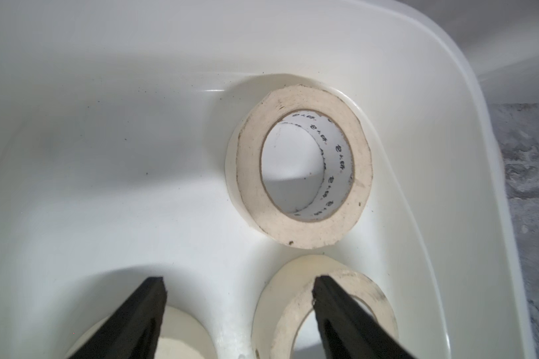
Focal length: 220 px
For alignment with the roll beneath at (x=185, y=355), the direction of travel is left.
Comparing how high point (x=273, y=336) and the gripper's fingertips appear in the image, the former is lower.
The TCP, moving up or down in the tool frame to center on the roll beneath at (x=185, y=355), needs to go 2.8 inches down.
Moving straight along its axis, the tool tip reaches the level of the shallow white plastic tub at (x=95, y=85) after 4.0 inches.
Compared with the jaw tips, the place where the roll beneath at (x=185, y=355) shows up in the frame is lower.
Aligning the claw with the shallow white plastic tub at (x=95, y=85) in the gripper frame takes 4.0 inches left and 2.5 inches up.
